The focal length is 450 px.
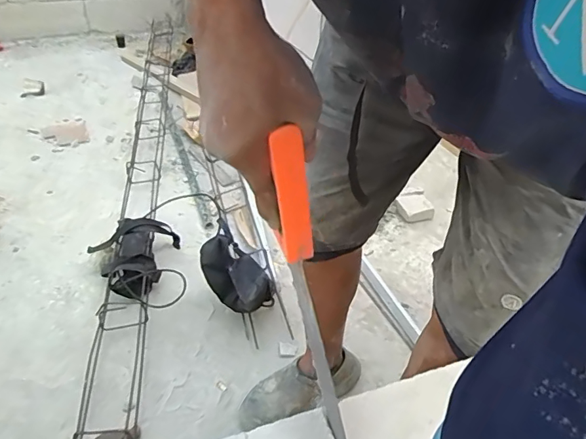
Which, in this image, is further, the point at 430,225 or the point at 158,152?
the point at 158,152

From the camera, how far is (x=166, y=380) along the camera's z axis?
103.4 centimetres

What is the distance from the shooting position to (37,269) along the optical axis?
131.0 centimetres

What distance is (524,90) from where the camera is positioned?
0.181m

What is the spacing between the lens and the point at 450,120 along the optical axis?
0.776 feet

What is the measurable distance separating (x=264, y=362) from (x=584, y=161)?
0.983m

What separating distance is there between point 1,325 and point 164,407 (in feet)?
1.703

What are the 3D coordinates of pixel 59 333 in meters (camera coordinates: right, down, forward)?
(-0.602, 0.293, 1.147)

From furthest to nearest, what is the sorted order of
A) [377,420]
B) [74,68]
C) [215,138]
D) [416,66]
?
[74,68] > [377,420] > [215,138] > [416,66]

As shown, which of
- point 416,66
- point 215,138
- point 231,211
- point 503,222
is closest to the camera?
point 416,66

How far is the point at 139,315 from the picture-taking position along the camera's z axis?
111.4cm

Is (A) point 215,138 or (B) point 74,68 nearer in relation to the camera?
(A) point 215,138

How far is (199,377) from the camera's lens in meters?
1.049

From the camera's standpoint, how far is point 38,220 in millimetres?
1468

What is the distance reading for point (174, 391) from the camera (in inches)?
40.05

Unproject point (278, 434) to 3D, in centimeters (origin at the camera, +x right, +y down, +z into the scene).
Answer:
(-1.3, 20.6, 42.7)

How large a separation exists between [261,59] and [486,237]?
0.348 meters

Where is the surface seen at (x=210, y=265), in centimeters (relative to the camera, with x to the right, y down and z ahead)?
(-20.0, 11.1, 108.4)

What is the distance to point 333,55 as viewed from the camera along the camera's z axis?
1.813ft

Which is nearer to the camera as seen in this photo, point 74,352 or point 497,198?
point 497,198

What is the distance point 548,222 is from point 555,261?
46 mm

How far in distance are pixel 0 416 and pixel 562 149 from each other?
1177 millimetres

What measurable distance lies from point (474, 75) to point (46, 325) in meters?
1.256
